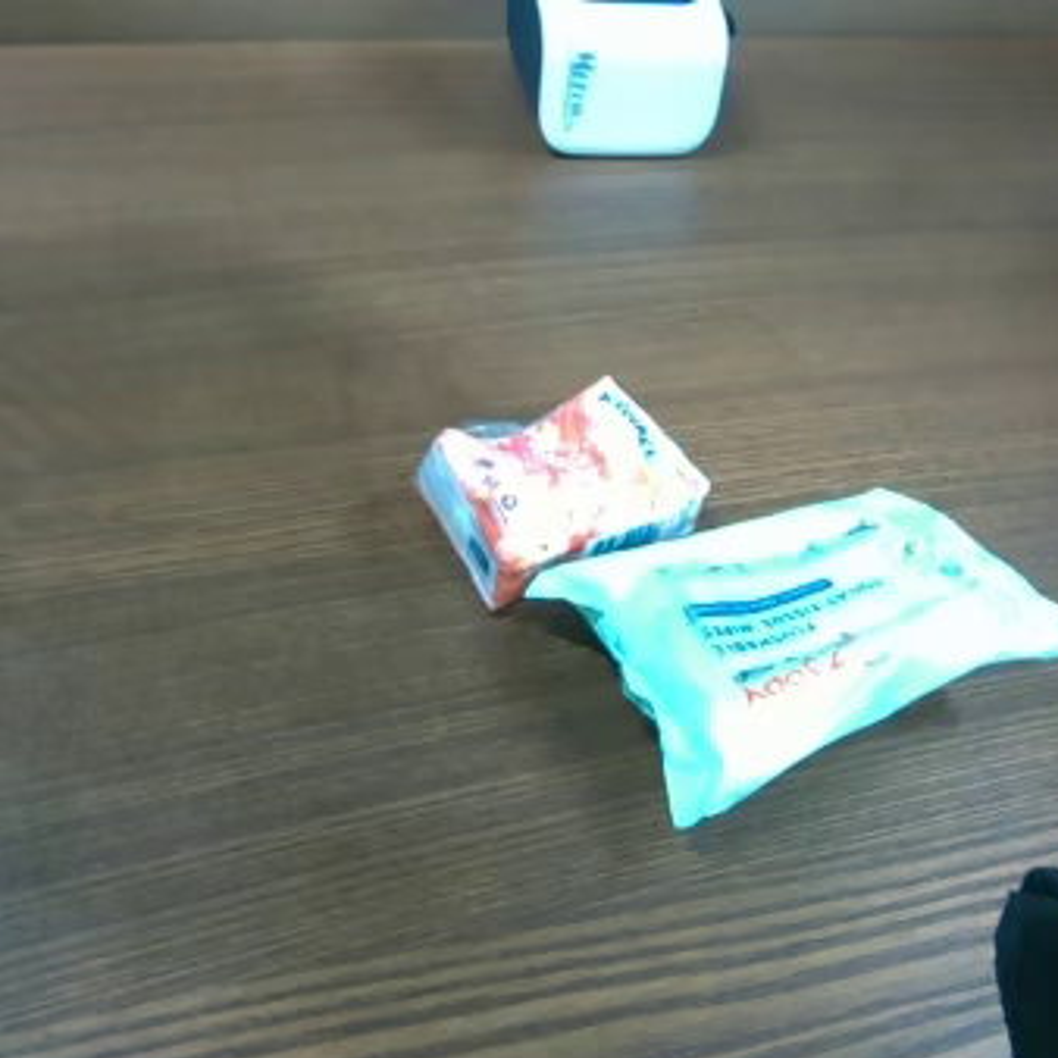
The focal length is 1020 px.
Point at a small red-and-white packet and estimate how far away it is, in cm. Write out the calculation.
Position in the image: (561, 486)
Endpoints: (445, 530), (672, 438)
Size in pixels = √((672 - 445)² + (530 - 438)²) = 245 px
Actual size ≈ 7.3 cm
Depth = focal length · actual size / size in pixels = 1020 · 7.3 / 245 = 30.4 cm
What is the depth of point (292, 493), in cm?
31.8
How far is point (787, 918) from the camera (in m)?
0.238
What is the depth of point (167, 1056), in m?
0.205
